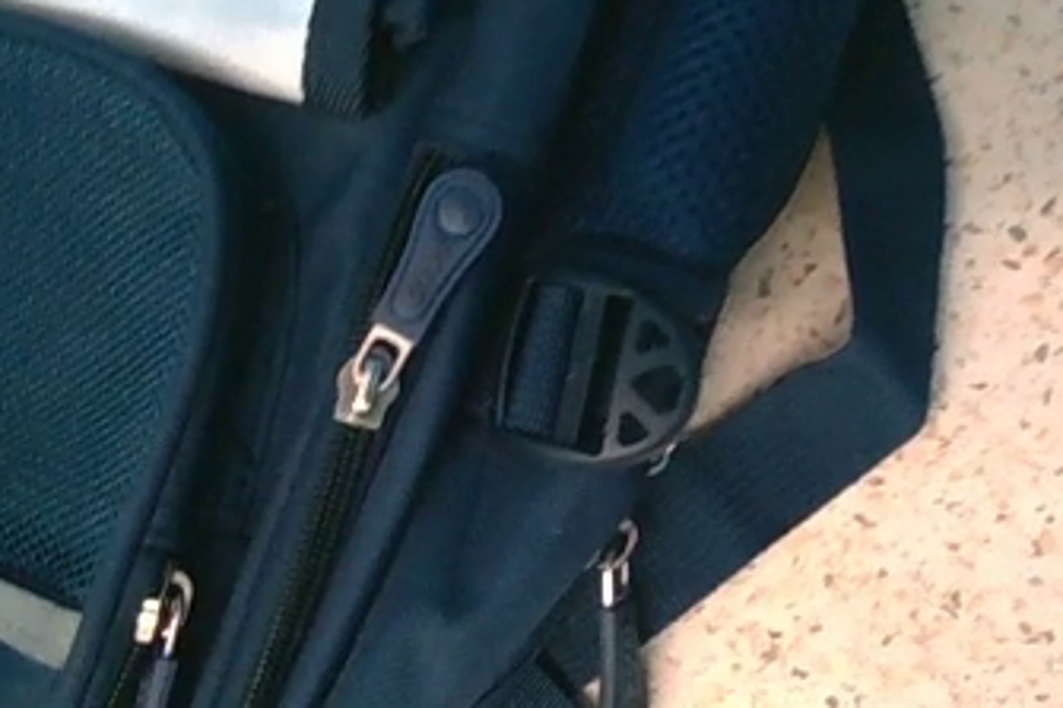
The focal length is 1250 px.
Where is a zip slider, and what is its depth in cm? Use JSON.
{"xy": [458, 220], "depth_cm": 20.4}
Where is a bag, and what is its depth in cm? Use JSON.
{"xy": [195, 141], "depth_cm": 20.8}
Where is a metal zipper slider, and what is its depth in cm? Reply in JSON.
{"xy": [626, 696], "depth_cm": 23.2}
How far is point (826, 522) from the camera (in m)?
0.231
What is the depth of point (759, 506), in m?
0.233
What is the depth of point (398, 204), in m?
0.220
